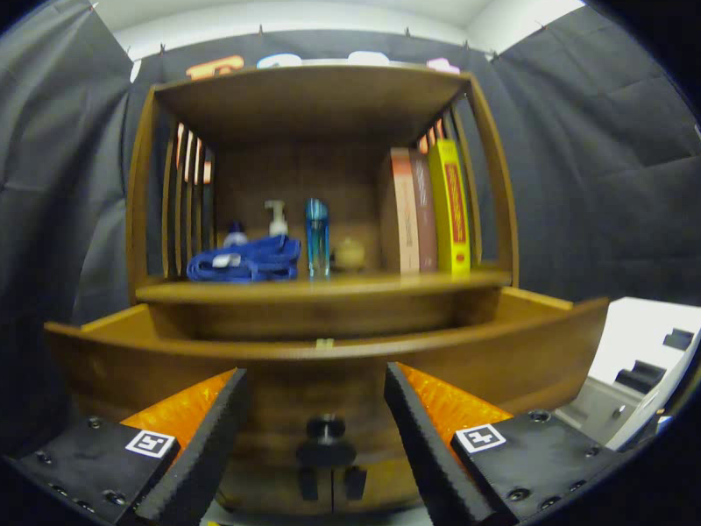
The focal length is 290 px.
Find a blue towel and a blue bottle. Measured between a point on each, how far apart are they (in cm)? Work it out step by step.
Blue towel: at (270, 254), depth ≈ 51.1 cm
Blue bottle: at (316, 209), depth ≈ 69.3 cm
Gap across the image ≈ 15.7 cm
Depth gap = 69.3 - 51.1 = 18.2 cm
Distance = √(gap across the image² + depth gap²) = √(15.7² + 18.2²) = 24.0 cm
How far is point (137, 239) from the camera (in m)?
0.388
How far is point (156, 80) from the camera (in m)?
1.052
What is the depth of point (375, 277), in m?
0.493
